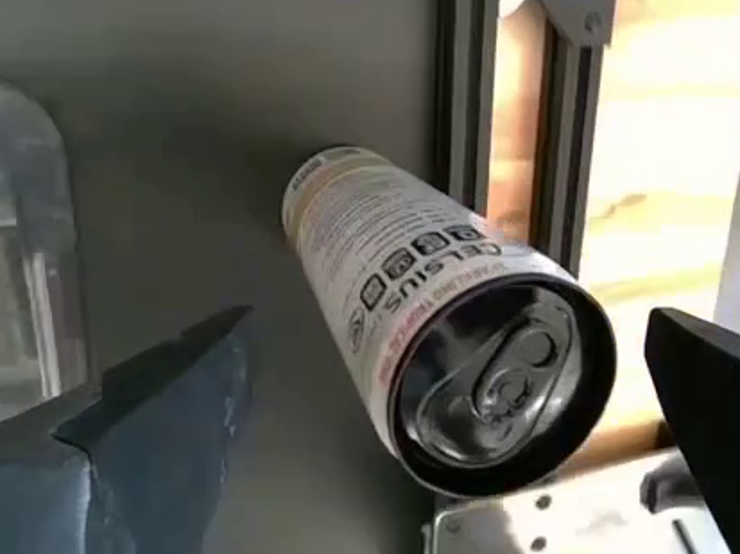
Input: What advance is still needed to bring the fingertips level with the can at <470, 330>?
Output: 0.011 metres
